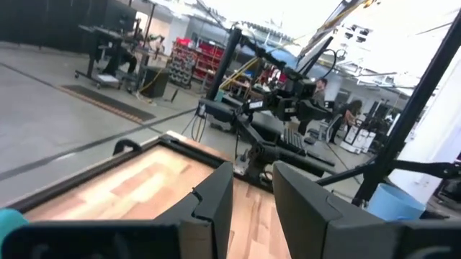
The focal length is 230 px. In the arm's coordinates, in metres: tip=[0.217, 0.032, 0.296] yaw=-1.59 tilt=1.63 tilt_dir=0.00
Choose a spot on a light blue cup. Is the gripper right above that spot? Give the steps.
Light blue cup: at (392, 205)
Going straight down, the gripper lands: below the picture
Gap right in the picture ≈ 0.339 m
Gap up in the picture ≈ 0.274 m
Picture right, in the arm's axes = (cos(yaw), sin(yaw)) = (cos(-1.59), sin(-1.59)) = (-0.019, -1.000)
Picture up, in the arm's axes = (-sin(yaw), cos(yaw)) = (1.000, -0.019)
Move = gap right × picture right + gap up × picture up = 0.339 × (-0.019, -1.000) + 0.274 × (1.000, -0.019) = (0.268, -0.344) m
Goal = tip + move = (0.217, 0.032) + (0.268, -0.344) = (0.485, -0.312) m
Distance to move = √(0.268² + (-0.344)²) = 0.436 m
Lined up (within 0.02 m)? 0.436 ≥ 0.02, so no
